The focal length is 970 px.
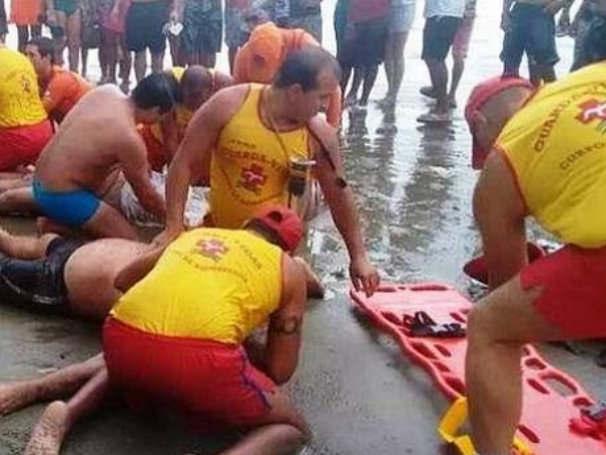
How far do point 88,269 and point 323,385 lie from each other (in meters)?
1.10

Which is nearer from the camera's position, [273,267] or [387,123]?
[273,267]

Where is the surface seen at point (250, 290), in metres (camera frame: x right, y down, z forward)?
(-0.17, 0.21, 3.16)

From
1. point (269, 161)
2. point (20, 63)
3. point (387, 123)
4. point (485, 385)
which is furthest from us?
point (387, 123)

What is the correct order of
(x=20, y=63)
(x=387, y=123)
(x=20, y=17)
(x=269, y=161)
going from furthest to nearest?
(x=20, y=17)
(x=387, y=123)
(x=20, y=63)
(x=269, y=161)

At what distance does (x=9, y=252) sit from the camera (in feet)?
16.3

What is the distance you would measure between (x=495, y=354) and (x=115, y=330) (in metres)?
1.19

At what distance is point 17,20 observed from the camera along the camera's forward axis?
11.6 metres

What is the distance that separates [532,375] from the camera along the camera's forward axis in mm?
3869

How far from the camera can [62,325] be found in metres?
4.18

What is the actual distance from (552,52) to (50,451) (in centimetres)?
684

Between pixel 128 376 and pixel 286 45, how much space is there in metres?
3.74

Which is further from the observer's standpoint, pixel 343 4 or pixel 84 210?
pixel 343 4

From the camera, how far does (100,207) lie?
17.0 ft

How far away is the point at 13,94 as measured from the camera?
6.47 metres

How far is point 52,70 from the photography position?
7.17 m

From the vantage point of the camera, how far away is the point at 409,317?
14.4 feet

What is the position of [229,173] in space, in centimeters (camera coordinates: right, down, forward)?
(-34, -25, 452)

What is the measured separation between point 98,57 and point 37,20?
1.08 metres

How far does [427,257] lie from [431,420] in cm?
189

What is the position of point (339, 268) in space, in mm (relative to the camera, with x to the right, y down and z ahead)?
(192, 217, 5184)

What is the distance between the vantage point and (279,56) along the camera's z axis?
20.8 ft

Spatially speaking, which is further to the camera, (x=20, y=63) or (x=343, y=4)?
(x=343, y=4)
